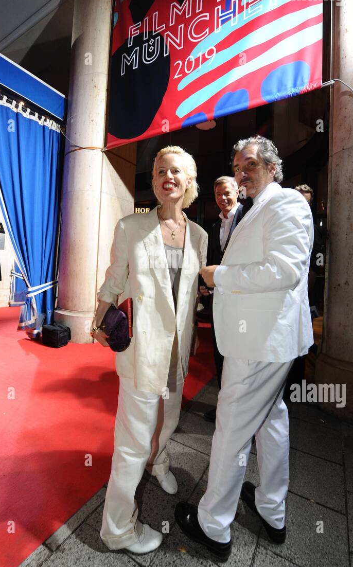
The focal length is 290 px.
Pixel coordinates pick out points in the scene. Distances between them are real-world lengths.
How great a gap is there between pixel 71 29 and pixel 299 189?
6389 millimetres

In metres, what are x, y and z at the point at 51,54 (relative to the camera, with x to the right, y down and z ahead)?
(-2.95, -5.37, 6.71)

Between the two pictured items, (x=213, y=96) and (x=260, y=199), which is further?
(x=213, y=96)

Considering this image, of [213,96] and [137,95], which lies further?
[137,95]

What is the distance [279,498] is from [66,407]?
196 cm

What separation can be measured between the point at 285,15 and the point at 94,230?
3.63 m

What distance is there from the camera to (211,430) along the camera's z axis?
2428 millimetres

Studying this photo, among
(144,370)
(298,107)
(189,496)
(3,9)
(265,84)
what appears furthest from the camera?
(298,107)

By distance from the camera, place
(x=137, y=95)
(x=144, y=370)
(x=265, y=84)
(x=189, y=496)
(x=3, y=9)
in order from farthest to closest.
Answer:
(x=3, y=9)
(x=137, y=95)
(x=265, y=84)
(x=189, y=496)
(x=144, y=370)

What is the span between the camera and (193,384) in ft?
10.7

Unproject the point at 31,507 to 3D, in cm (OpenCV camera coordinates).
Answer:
(-80, 123, 156)

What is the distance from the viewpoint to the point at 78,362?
3849 millimetres

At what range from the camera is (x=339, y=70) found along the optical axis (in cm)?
297

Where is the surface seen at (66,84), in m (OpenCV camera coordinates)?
(-3.03, -5.45, 7.84)

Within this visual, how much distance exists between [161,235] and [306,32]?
3137 millimetres

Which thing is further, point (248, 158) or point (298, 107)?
point (298, 107)

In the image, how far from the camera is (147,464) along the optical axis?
1.79 m

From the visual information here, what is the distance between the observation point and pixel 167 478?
68.4 inches

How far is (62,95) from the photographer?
5132mm

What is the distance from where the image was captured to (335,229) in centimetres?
295

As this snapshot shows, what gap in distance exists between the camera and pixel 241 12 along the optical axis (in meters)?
3.40

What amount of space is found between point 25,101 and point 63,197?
1.53m

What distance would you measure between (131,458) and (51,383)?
7.46ft
